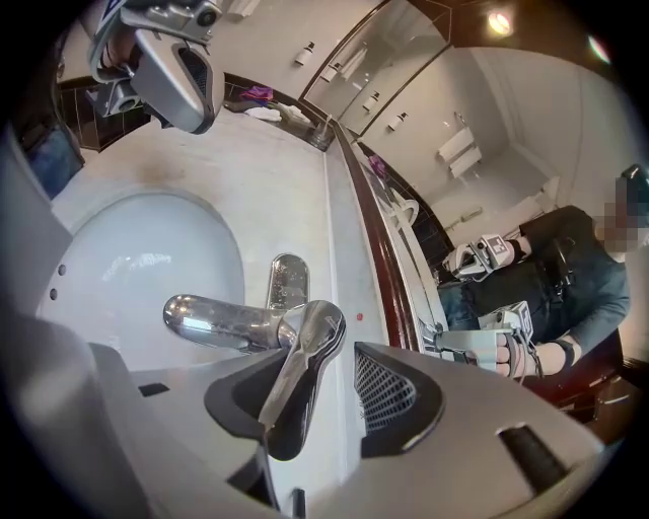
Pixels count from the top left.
Subtracting the depth of the spout at 218,319 from that of the spot at 275,133 gives 39.1 centimetres.
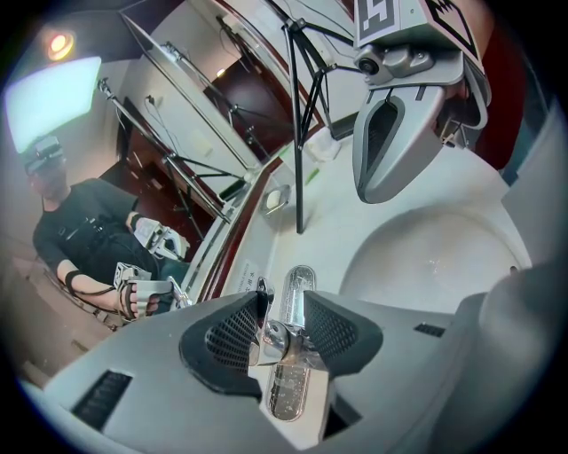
Subtracting the depth of the faucet handle at 274,335 from that of the spot at 295,223 gives 24.7 centimetres.
